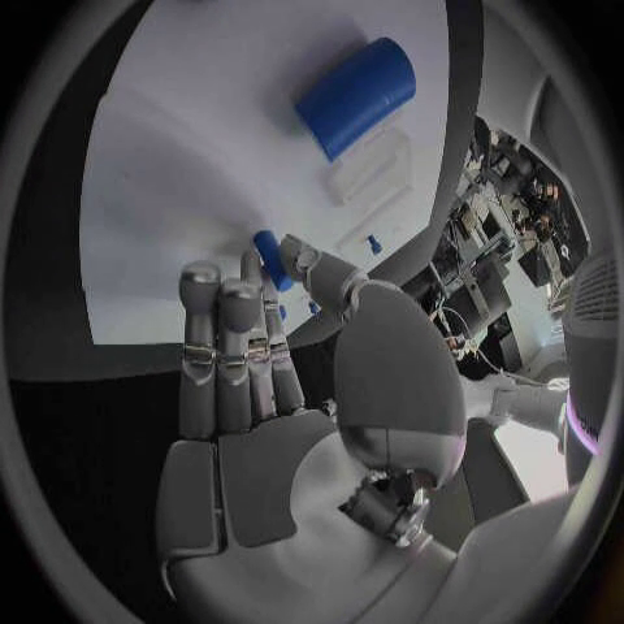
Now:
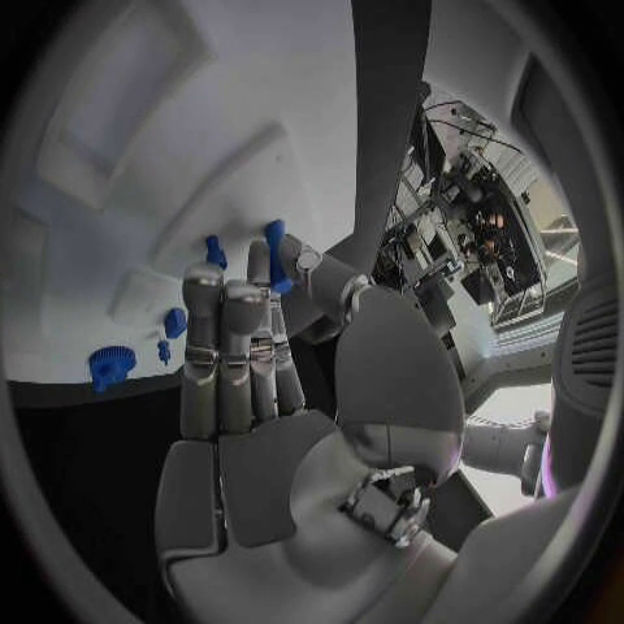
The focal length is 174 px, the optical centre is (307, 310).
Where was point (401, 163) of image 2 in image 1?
[459, 181]
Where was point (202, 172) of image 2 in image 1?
[379, 204]
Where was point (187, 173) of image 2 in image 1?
[374, 204]
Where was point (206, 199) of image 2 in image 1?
[375, 216]
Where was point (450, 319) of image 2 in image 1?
[506, 300]
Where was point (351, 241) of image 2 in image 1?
[426, 231]
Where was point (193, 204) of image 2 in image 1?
[369, 218]
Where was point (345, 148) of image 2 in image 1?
[432, 185]
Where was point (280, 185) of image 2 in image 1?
[403, 208]
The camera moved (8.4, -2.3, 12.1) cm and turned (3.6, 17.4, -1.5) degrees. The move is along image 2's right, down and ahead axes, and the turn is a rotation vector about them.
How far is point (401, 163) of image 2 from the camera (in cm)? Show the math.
In image 1: (459, 181)
Lens distortion: too large to triangulate
Depth by eye ≈ 14.8 cm
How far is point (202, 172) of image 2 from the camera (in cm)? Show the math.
In image 1: (379, 204)
Lens distortion: too large to triangulate
Depth by eye ≈ 7.2 cm
